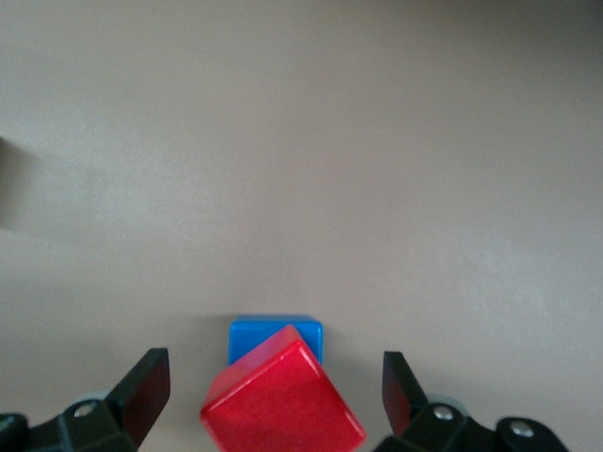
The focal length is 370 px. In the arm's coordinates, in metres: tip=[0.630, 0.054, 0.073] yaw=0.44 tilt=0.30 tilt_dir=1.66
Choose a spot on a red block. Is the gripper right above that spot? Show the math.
Red block: at (283, 403)
Spot straight below the gripper: (279, 360)
Gap right in the image ≈ 0.001 m
Gap up in the image ≈ -0.013 m
Image right, in the arm's axes = (cos(yaw), sin(yaw)) = (cos(0.44), sin(0.44)) = (0.905, 0.426)
Image up, in the arm's axes = (-sin(yaw), cos(yaw)) = (-0.426, 0.905)
Move = gap right × image right + gap up × image up = 0.001 × (0.905, 0.426) + (-0.013) × (-0.426, 0.905) = (0.006, -0.011) m
Goal = tip + move = (0.630, 0.054) + (0.006, -0.011) = (0.636, 0.043) m
Distance to move = √(0.006² + (-0.011)²) = 0.013 m
Lined up (within 0.02 m)? 0.013 < 0.02, so yes
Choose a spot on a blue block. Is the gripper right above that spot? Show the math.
Blue block: at (249, 337)
Spot straight below the gripper: (279, 360)
Gap right in the image ≈ -0.014 m
Gap up in the image ≈ 0.007 m
Image right, in the arm's axes = (cos(yaw), sin(yaw)) = (cos(0.44), sin(0.44)) = (0.905, 0.426)
Image up, in the arm's axes = (-sin(yaw), cos(yaw)) = (-0.426, 0.905)
Move = gap right × image right + gap up × image up = -0.014 × (0.905, 0.426) + 0.007 × (-0.426, 0.905) = (-0.016, 0.000) m
Goal = tip + move = (0.630, 0.054) + (-0.016, 0.000) = (0.614, 0.054) m
Distance to move = √((-0.016)² + 0.000²) = 0.016 m
Lined up (within 0.02 m)? 0.016 < 0.02, so yes
